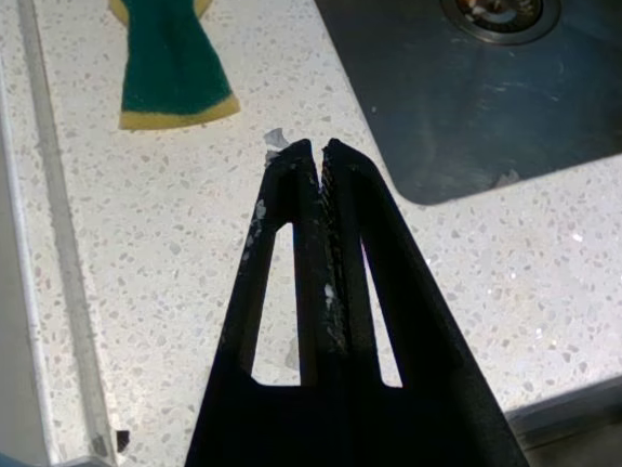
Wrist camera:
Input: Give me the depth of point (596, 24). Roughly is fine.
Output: approximately 27 inches
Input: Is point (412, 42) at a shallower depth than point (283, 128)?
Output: no
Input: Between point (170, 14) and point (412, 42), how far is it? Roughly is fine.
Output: approximately 14 inches
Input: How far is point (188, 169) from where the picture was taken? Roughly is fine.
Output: approximately 14 inches
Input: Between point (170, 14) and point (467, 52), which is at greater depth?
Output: point (467, 52)
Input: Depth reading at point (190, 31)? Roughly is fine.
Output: approximately 14 inches
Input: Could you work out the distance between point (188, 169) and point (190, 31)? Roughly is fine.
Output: approximately 3 inches
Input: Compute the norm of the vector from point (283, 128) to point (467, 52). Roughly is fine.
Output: approximately 15 inches
